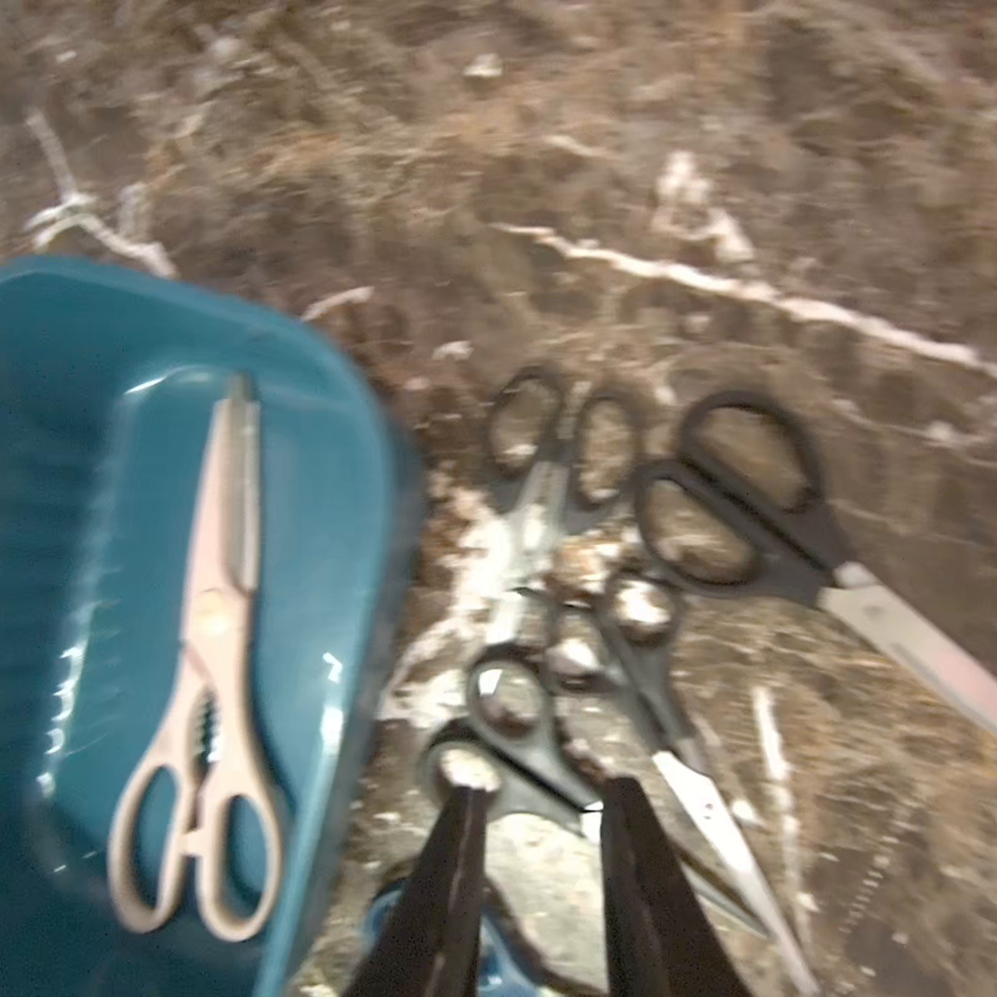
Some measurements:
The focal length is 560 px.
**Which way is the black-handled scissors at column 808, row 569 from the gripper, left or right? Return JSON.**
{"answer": "right"}

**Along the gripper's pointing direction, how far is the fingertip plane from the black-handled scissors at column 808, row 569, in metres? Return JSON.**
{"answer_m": 0.098}

